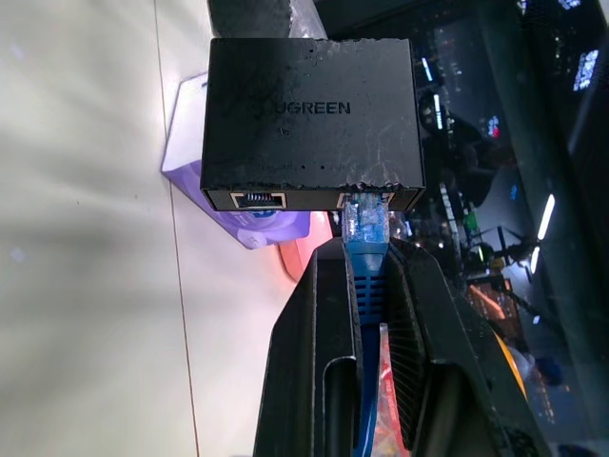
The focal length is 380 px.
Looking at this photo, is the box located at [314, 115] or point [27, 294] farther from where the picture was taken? point [27, 294]
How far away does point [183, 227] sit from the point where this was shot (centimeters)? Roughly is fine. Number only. 29
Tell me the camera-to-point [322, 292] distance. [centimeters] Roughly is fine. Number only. 7
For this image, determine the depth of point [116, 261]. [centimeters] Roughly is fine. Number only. 21
